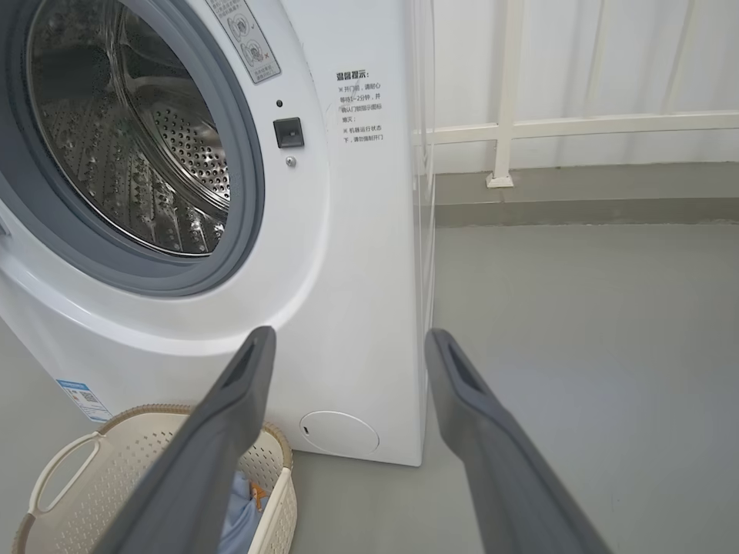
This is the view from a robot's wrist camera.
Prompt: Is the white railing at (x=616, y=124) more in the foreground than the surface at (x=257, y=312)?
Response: No.

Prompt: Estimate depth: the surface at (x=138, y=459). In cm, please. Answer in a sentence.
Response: The camera sees the surface at (x=138, y=459) at a depth of 49.2 centimetres.

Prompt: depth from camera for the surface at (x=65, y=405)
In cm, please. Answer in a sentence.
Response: Looking through the camera, the surface at (x=65, y=405) is about 67.0 centimetres away.

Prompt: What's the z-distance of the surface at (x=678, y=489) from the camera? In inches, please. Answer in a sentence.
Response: Measured from the camera, the surface at (x=678, y=489) is 18.5 inches away.

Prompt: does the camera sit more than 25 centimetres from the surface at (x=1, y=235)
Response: Yes.

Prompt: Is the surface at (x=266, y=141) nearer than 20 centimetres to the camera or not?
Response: No.

